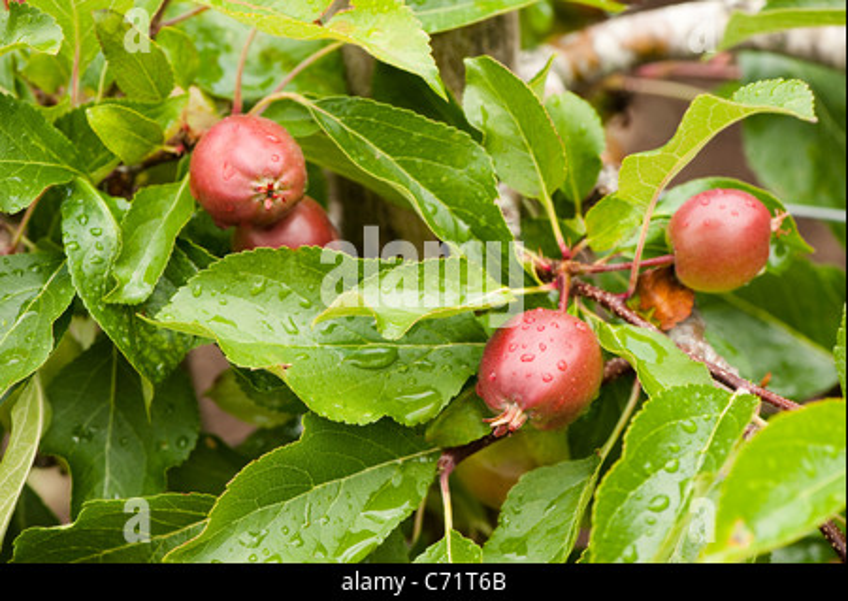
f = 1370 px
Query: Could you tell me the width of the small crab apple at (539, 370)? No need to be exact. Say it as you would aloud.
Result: Three centimetres.
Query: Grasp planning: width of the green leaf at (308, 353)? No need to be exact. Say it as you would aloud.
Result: Four centimetres.
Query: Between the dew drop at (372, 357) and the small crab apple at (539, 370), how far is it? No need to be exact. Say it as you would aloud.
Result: Five centimetres.
